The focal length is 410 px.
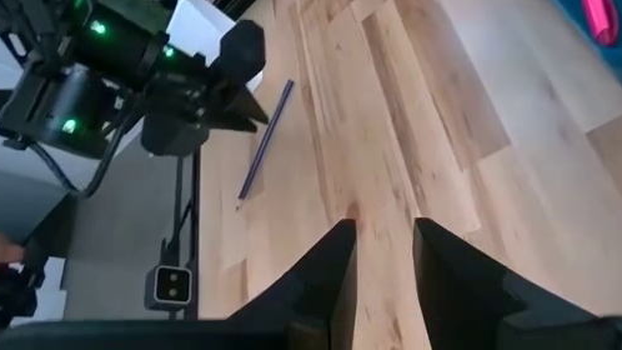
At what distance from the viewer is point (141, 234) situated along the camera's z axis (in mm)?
2758

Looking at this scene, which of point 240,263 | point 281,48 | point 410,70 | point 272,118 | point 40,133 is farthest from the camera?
point 281,48

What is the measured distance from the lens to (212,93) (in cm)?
36.0

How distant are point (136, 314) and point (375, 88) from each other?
247.2cm

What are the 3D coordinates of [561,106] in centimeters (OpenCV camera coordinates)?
(17.8, -4.8, 27.1)

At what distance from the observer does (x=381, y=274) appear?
336mm

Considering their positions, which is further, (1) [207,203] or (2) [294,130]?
(1) [207,203]

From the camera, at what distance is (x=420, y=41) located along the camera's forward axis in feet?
1.270

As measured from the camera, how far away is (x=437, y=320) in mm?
84

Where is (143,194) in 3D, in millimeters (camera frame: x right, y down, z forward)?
(-1163, 133, 2956)

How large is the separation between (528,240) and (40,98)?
14.30 inches

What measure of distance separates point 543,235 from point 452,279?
0.222 metres

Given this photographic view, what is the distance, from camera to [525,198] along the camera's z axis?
10.66 inches

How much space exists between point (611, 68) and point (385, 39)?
222 mm

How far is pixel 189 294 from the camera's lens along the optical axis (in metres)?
0.509

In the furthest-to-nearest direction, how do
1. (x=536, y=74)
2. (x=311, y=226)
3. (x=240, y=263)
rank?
1. (x=240, y=263)
2. (x=311, y=226)
3. (x=536, y=74)

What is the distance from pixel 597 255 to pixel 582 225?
2.0 centimetres

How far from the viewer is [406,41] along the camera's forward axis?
0.400 meters

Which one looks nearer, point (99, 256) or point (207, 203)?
point (207, 203)

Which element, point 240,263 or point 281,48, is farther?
point 281,48

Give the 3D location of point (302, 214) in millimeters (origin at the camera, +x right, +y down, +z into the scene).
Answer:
(-7, 41, 428)

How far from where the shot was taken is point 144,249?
2.673 m

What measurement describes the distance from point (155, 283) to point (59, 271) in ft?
11.885
